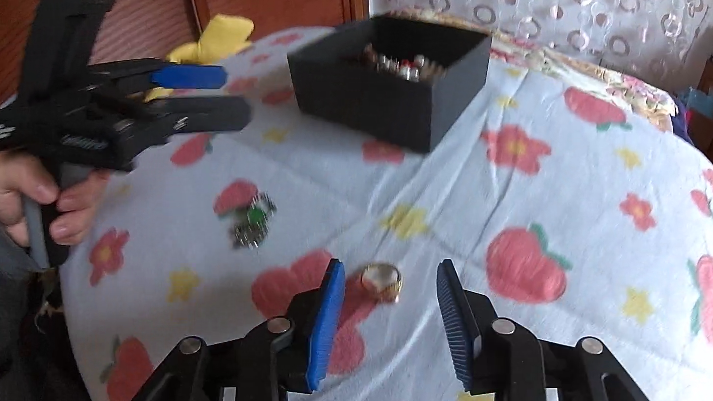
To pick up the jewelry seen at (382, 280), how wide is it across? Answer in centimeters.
Roughly 2.1 centimeters.

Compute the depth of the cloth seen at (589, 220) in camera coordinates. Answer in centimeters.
The cloth seen at (589, 220) sits about 16.3 centimeters away.

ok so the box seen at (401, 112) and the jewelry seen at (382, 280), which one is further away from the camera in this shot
The box is further.

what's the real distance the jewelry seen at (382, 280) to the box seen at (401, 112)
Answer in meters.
Just about 0.107 meters.

